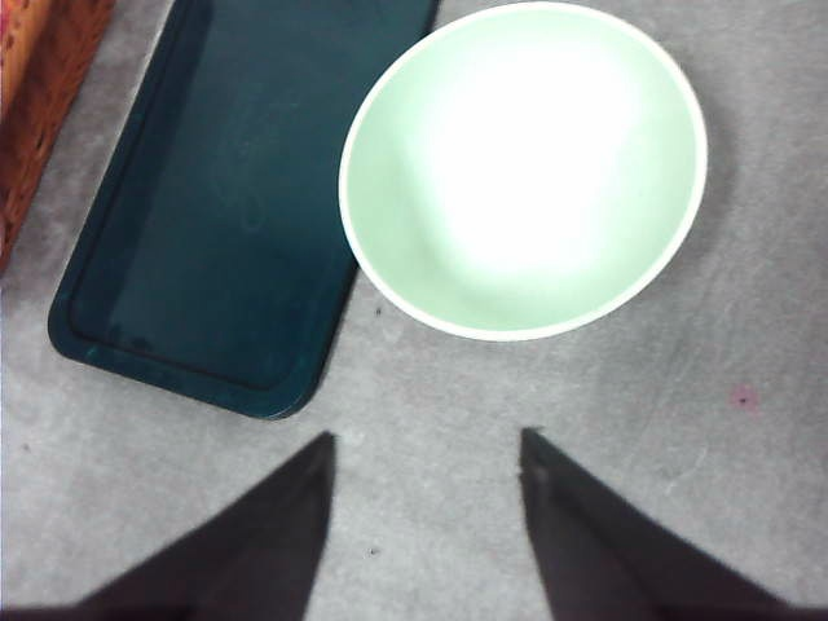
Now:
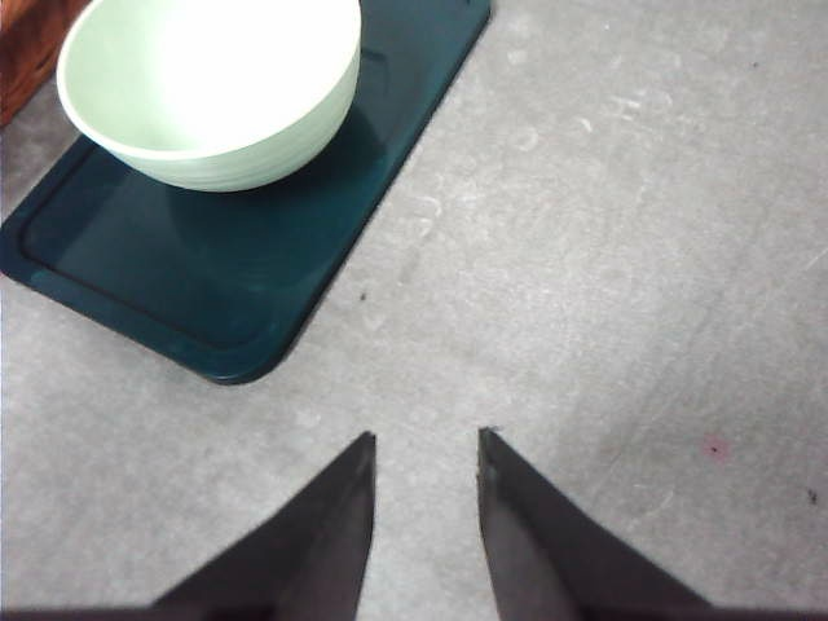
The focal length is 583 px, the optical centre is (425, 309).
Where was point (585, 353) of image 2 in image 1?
[600, 326]
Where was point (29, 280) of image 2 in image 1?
[85, 357]
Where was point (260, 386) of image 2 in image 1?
[305, 415]
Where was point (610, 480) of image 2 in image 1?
[642, 448]
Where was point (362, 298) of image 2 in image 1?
[378, 312]
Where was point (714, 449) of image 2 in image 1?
[743, 400]
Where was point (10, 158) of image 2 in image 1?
[40, 241]
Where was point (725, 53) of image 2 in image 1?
out of view
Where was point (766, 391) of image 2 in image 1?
[791, 330]
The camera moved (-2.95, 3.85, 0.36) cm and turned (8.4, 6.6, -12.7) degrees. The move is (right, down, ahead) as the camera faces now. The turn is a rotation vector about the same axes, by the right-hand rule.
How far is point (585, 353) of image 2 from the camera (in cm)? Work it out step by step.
Same point in image 1: (600, 326)
Lens distortion: small
With the camera's turn undone = (600, 326) rotated by (-8.4, -6.6, 12.7) degrees = (515, 441)
Shift in y = 441 - 353 = 88 px
Pixels from centre = 441 - 309 = 132 px
Depth = (focal length × move down - pixels from centre × move ahead) / shift = (583 × 3.85 - 132 × 0.36) / 88 = (2244.55 - 47.52) / 88 = 2197.03 / 88 = 25.0 cm
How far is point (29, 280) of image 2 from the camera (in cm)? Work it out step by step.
Same point in image 1: (85, 357)
Lens distortion: small
With the camera's turn undone = (85, 357) rotated by (-8.4, -6.6, 12.7) degrees = (-30, 359)
Shift in y = 359 - 280 = 79 px
Pixels from centre = 359 - 309 = 50 px
Depth = (focal length × move down - pixels from centre × move ahead) / shift = (583 × 3.85 - 50 × 0.36) / 79 = (2244.55 - 18) / 79 = 2226.55 / 79 = 28.2 cm
